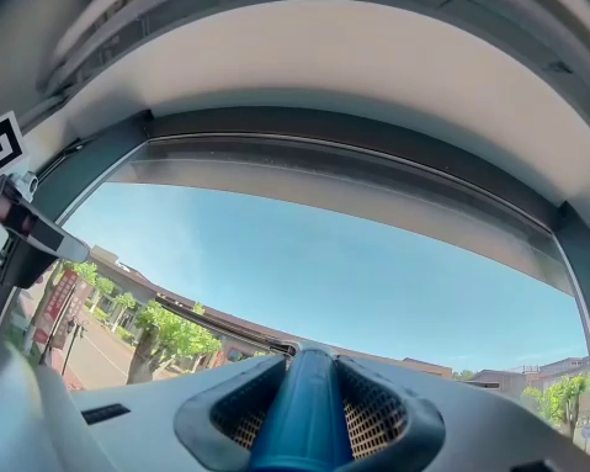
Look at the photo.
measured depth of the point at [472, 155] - 402 mm.
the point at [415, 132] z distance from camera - 447 mm.
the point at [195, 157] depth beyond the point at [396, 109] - 323 mm.
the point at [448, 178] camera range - 433 mm.
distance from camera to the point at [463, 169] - 413 mm.
